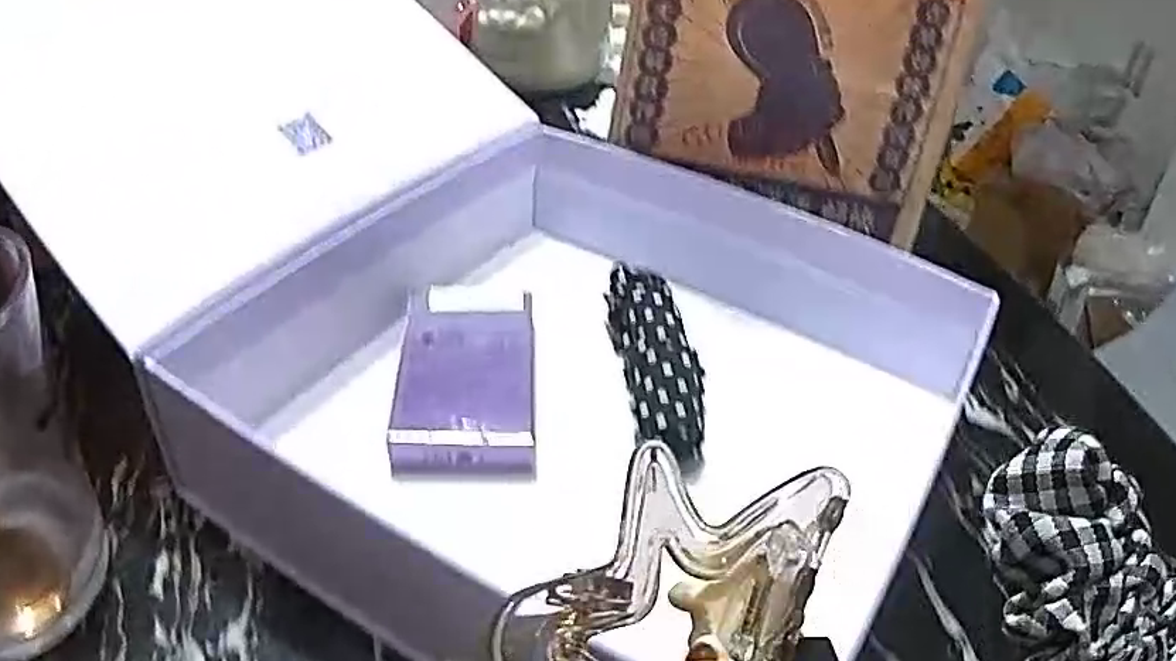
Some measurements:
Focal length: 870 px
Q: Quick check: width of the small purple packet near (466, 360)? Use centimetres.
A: Roughly 4.9cm.
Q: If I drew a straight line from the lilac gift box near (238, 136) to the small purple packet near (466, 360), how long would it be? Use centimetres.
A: Roughly 12.5cm.
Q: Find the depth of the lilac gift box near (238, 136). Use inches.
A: Roughly 11.3in.
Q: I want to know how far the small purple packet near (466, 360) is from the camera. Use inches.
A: Roughly 12.3in.
